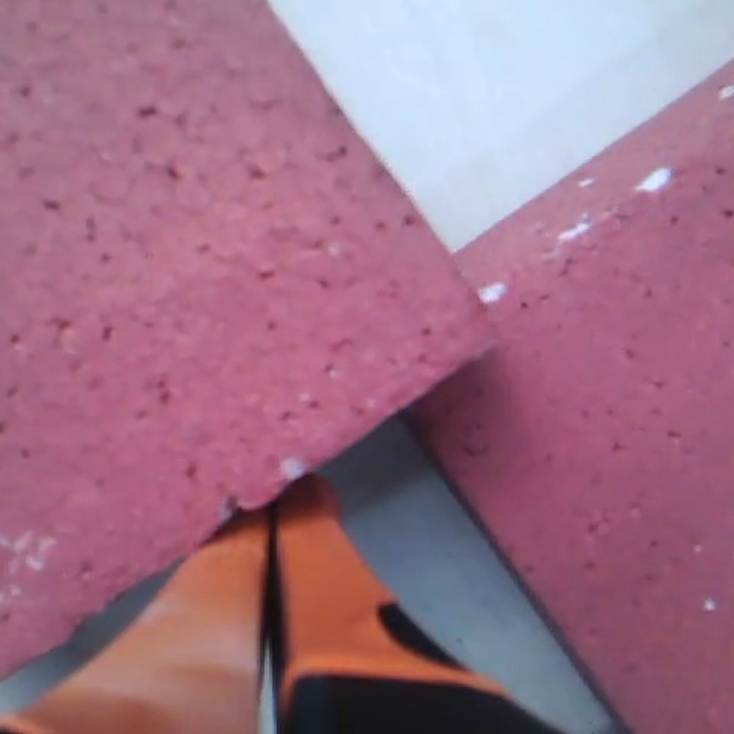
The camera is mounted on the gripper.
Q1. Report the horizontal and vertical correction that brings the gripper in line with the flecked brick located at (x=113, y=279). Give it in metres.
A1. Left by 0.020 meters / up by 0.046 meters

